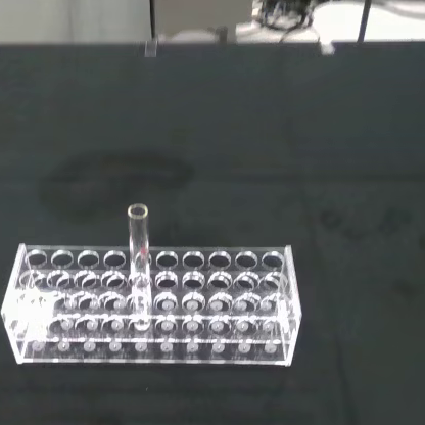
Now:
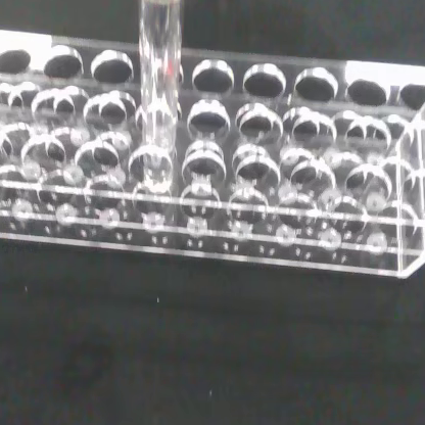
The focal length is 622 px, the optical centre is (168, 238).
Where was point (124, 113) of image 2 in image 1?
[121, 282]
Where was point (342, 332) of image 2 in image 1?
[256, 398]
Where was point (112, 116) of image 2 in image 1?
[115, 284]
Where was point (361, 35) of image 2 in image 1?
[252, 241]
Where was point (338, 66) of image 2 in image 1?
[230, 250]
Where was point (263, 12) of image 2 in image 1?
[196, 234]
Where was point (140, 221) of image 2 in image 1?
[133, 343]
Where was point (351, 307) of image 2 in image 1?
[260, 384]
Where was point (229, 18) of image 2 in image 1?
[177, 238]
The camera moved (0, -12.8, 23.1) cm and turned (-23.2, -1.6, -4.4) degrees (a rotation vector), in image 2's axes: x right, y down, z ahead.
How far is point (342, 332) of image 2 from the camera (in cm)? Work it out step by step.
Same point in image 1: (256, 398)
Lens distortion: small
Corrected for the turn = (256, 398) rotated by (23.2, 1.6, 4.4) degrees = (269, 149)
Parallax in y = 149 - 332 = -183 px
Pixels from centre = 149 - 238 = -89 px
Depth = (focal length * move down - pixels from centre * move ahead) / parallax = (622 * (-12.8) - (-89) * 23.1) / (-183) = (-7961.6 - (-2055.9)) / (-183) = -5905.7 / (-183) = 32.3 cm
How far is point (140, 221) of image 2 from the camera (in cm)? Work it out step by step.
Same point in image 1: (133, 343)
Lens distortion: small
Corrected for the turn = (133, 343) rotated by (23.2, 1.6, 4.4) degrees = (152, 85)
Parallax in y = 85 - 221 = -136 px
Pixels from centre = 85 - 238 = -153 px
Depth = (focal length * move down - pixels from centre * move ahead) / parallax = (622 * (-12.8) - (-153) * 23.1) / (-136) = (-7961.6 - (-3534.3)) / (-136) = -4427.3 / (-136) = 32.6 cm
